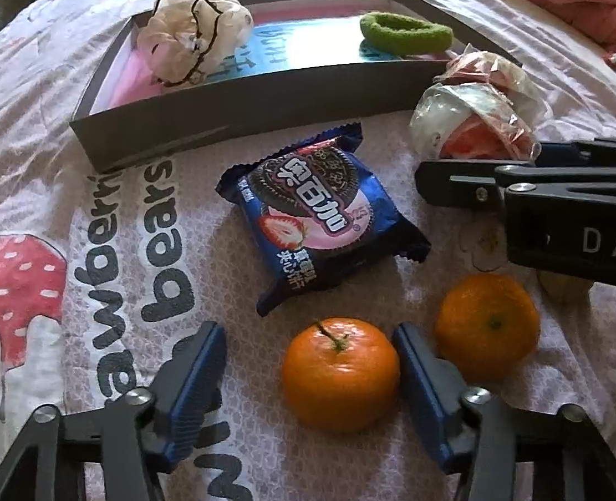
Could you figure out which of the strawberry-print sheet at column 40, row 170 and the point at column 421, row 263 is farther away? Use a full sentence. -> In this photo, of the strawberry-print sheet at column 40, row 170 and the point at column 421, row 263, the more distant one is the strawberry-print sheet at column 40, row 170.
Could you figure out which of the blue biscuit packet at column 320, row 214 and the point at column 254, row 5 is farther away? Use a full sentence. -> In this photo, of the blue biscuit packet at column 320, row 214 and the point at column 254, row 5, the more distant one is the point at column 254, row 5.
Could you figure out which of the point at column 434, row 89 and the point at column 91, row 346 is farther away? Use a full sentence. -> In this photo, of the point at column 434, row 89 and the point at column 91, row 346, the more distant one is the point at column 434, row 89.
Could you figure out which of the point at column 288, row 304 and the point at column 238, row 462 is farther away? Use a full sentence. -> In this photo, of the point at column 288, row 304 and the point at column 238, row 462, the more distant one is the point at column 288, row 304.
The stem at column 340, row 343 is less than 7 cm from camera, true? True or false? -> false
What's the distance from my viewpoint to the point at column 406, row 353 (cm)? Use a full sentence. -> The depth at the point at column 406, row 353 is 9.9 cm.
